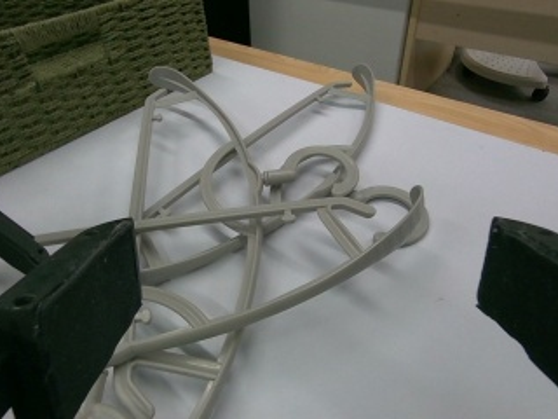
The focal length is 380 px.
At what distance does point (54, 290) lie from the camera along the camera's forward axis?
6.1 cm

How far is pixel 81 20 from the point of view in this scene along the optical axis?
0.382 m

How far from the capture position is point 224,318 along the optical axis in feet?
0.695

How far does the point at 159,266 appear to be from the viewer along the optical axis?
26.5 centimetres

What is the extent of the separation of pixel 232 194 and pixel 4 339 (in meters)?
0.285

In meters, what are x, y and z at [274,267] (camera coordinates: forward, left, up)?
(0.277, 0.003, -0.043)

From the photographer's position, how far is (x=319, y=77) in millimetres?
528

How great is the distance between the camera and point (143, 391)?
21.7 cm

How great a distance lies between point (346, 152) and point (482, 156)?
0.130 metres

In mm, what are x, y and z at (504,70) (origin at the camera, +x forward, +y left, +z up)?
(1572, -937, 576)

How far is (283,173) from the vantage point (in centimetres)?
32.6

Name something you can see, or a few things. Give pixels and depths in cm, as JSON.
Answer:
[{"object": "basket", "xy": [54, 70], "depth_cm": 38.1}]

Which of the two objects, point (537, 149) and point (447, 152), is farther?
point (537, 149)

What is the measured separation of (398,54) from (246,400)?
4.777 feet

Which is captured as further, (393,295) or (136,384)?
(393,295)

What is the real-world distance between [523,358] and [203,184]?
25.3 centimetres

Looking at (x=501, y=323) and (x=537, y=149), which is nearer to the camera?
(x=501, y=323)

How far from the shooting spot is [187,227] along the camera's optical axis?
312 mm
